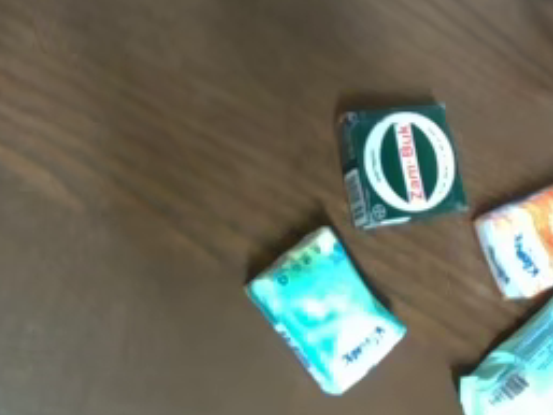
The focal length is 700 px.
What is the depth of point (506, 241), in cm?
40.7
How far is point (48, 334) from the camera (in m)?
0.341
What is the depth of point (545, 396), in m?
0.389
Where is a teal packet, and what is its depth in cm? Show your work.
Location: (338, 327)
Edges: (285, 256), (371, 366)
Size in pixels = √((371 − 285)² + (366 − 256)²) = 140 px
Actual size ≈ 7.4 cm
Distance from the camera = focal length × actual size ÷ size in pixels = 700 × 7.4 ÷ 140 = 37.0 cm
